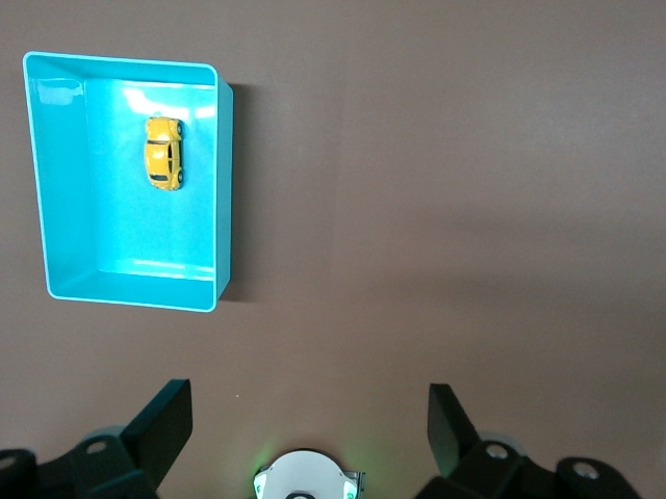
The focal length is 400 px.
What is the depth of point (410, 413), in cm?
70.0
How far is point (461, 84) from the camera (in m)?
0.572
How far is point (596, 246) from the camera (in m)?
0.620
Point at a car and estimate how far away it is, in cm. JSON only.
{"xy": [160, 155], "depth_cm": 57.1}
